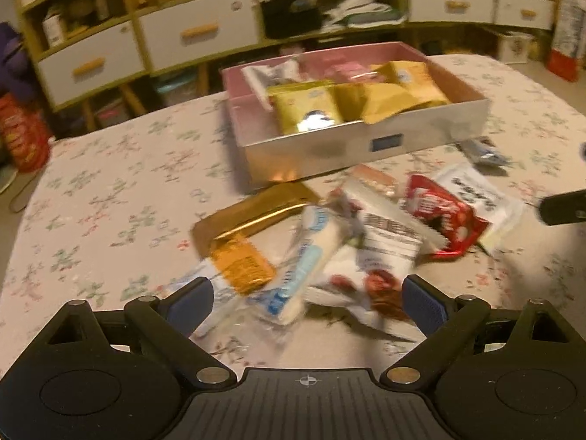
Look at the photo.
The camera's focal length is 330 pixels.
In this picture, the small silver-blue sachet at x=485, y=151 is positioned, with respect to the gold pack at x=243, y=221, to the right.
direction to move the gold pack at x=243, y=221 to reach the red pack at x=443, y=219, left or right: right
With the shallow silver box at x=352, y=149 as the reference, the small silver-blue sachet at x=485, y=151 lies to the right in the picture.
Sliding the small silver-blue sachet at x=485, y=151 over to the gold pack at x=243, y=221 would move it in the image in this vertical direction: down.
Toward the shallow silver box at x=352, y=149, the gold pack at x=243, y=221 must move in the image in this vertical direction: up.
